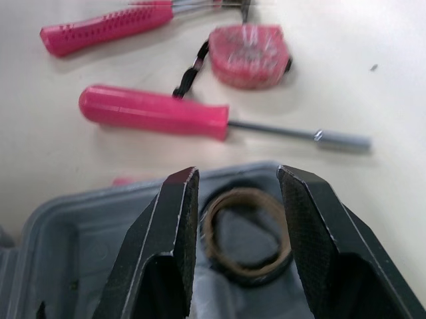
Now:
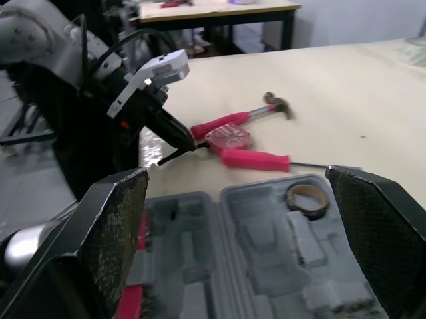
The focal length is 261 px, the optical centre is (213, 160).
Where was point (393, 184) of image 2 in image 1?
on the gripper
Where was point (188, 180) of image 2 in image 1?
[4, 157]
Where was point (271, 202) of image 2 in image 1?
hidden
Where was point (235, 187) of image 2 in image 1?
[75, 200]
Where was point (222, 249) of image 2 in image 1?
out of view
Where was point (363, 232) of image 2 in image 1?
on the gripper
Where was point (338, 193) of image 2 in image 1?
on the gripper
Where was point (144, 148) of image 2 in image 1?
out of view
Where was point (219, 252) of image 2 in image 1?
out of view
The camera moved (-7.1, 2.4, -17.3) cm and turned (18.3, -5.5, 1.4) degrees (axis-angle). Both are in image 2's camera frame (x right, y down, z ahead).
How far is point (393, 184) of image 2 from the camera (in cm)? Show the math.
Match in image 1: it moves with the camera, so can't triangulate
Depth by eye ~ 7.3 cm
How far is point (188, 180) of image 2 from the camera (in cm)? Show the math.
Match in image 1: (4, 157)
Lens distortion: small
With the camera's turn undone = (4, 157) rotated by (-18.3, 5.5, -1.4) degrees = (34, 245)
Disparity in x = 34 - 188 = -154 px
Pixels from centre = 34 - 213 = -179 px
Depth = (focal length * move right - pixels from centre * move ahead) / disparity = (261 * (-7.1) - (-179) * (-17.3)) / (-154) = (-1853.1 - 3096.7) / (-154) = -4949.8 / (-154) = 32.1 cm
